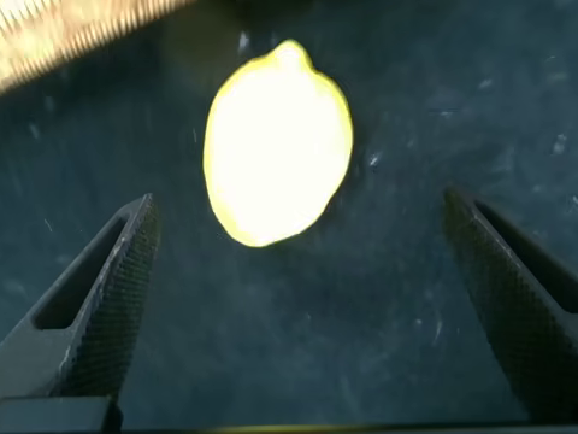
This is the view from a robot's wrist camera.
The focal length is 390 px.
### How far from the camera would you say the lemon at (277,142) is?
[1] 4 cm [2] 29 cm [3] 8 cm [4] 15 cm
4

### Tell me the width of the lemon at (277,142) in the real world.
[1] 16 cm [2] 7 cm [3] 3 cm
2

